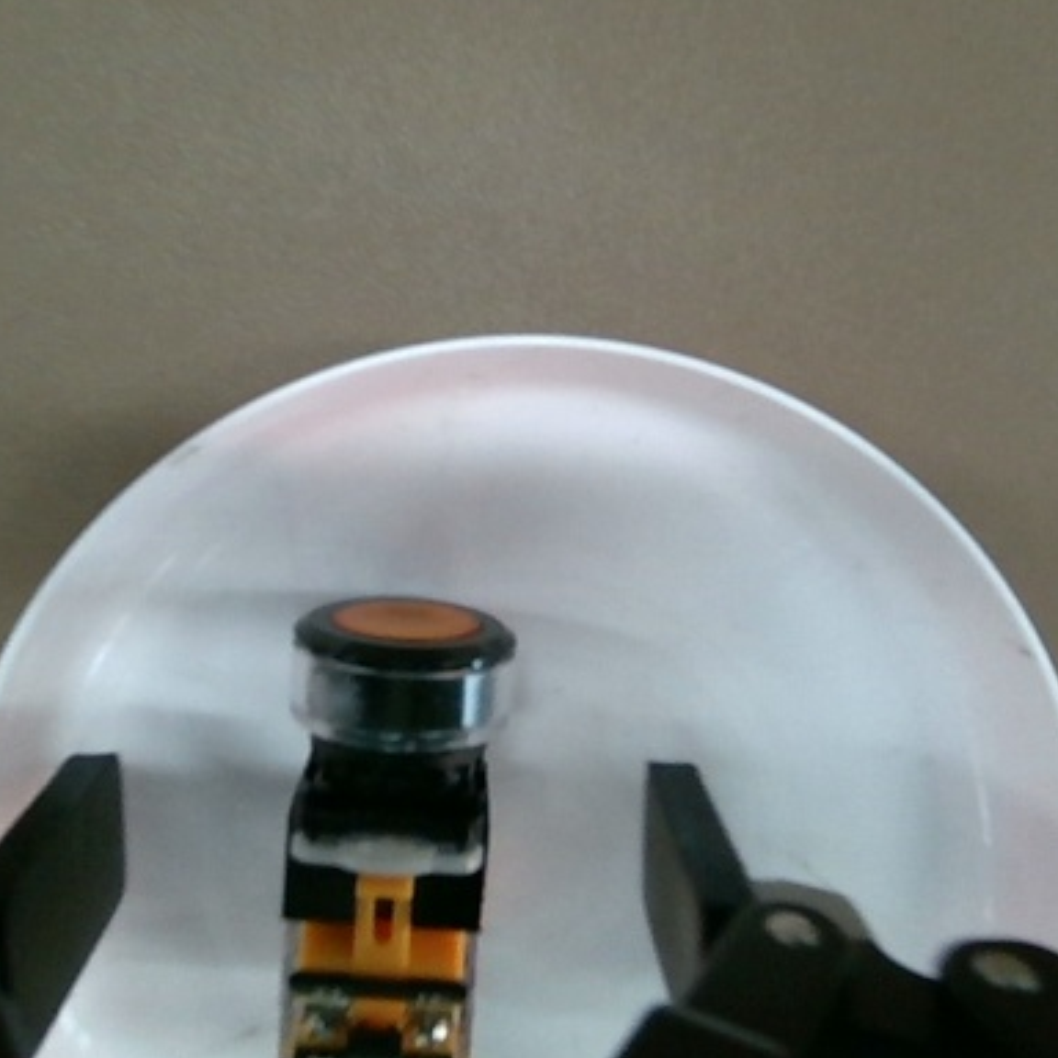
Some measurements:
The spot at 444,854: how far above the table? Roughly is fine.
Its height is 0.03 meters.

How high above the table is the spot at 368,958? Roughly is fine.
It's 0.03 meters up.

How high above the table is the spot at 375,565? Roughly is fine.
Its height is 0.00 meters.

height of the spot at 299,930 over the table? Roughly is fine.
It's 0.03 meters up.

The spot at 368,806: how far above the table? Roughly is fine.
It's 0.03 meters up.

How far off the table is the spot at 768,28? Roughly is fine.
Its height is 0.00 meters.

